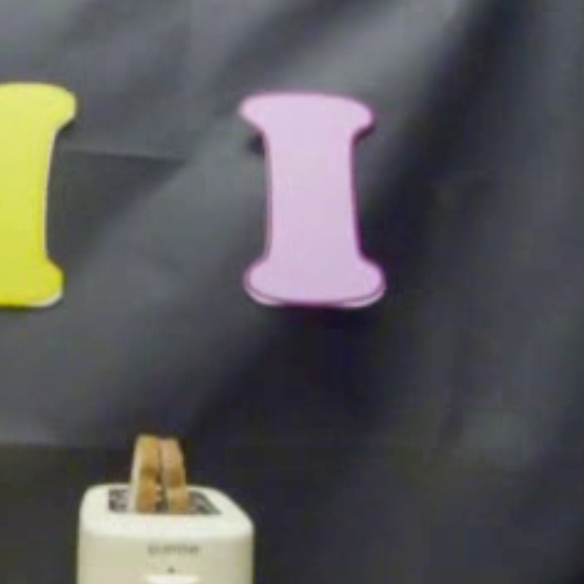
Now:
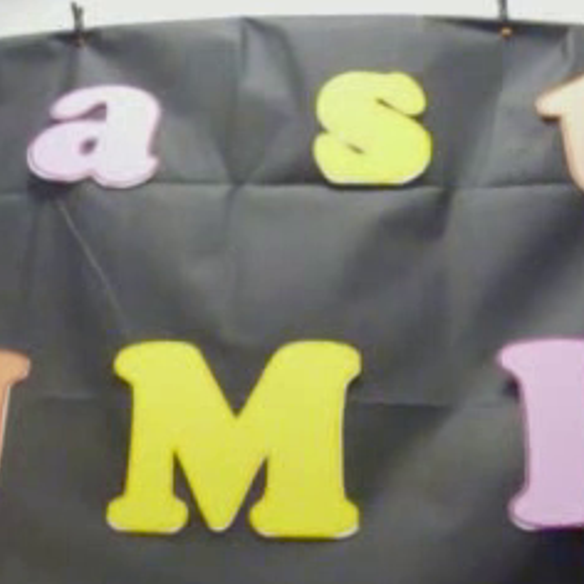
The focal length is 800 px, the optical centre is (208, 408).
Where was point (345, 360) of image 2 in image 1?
[57, 104]
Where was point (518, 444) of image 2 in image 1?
[258, 205]
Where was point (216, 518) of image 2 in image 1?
out of view
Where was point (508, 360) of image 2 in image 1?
[252, 112]
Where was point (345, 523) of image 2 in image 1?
[45, 289]
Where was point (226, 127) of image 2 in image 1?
out of view
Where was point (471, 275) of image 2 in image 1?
[220, 30]
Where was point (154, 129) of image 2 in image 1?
out of view
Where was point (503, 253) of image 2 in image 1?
[261, 10]
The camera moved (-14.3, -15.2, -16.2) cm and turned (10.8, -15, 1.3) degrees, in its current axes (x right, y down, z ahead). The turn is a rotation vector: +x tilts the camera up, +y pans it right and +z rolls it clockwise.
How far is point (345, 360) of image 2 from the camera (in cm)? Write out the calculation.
In image 1: (57, 104)
Lens distortion: too large to triangulate
Depth ≈ 112.0 cm
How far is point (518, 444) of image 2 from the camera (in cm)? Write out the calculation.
In image 1: (258, 205)
Lens distortion: too large to triangulate
Depth ≈ 105.3 cm
